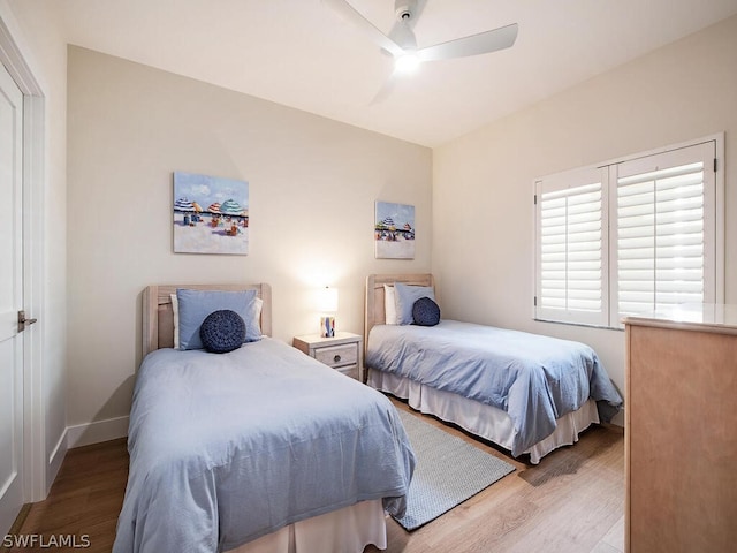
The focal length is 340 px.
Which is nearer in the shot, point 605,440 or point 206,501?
point 206,501

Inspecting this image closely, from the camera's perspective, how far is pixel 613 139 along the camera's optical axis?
8.75 feet

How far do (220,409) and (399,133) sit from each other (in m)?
3.38

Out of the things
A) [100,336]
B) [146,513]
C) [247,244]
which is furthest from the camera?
[247,244]

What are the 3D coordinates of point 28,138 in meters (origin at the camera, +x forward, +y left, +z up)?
(1.73, 1.72, 0.70)

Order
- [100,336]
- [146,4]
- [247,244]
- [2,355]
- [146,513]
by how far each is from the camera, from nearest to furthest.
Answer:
[146,513] → [2,355] → [146,4] → [100,336] → [247,244]

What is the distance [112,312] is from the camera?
244 centimetres

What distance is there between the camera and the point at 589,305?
280 cm

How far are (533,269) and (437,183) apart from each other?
64.7 inches

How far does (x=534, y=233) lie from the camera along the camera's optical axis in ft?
10.5

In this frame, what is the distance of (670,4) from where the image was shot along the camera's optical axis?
2000 mm

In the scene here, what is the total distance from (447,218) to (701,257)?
7.56 ft

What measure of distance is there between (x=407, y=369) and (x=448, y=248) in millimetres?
1723

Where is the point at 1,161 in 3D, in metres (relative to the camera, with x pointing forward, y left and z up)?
(1.51, 1.62, 0.51)

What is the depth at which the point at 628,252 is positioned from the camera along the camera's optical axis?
257cm

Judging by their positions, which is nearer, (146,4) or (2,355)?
(2,355)

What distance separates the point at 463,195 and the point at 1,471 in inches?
158

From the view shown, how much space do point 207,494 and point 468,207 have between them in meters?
3.52

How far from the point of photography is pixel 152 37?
7.41ft

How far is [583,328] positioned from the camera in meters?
2.85

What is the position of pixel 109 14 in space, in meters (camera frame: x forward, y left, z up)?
(2.06, 1.56, 1.58)

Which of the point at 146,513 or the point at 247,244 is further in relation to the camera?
the point at 247,244

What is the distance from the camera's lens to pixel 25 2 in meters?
1.55
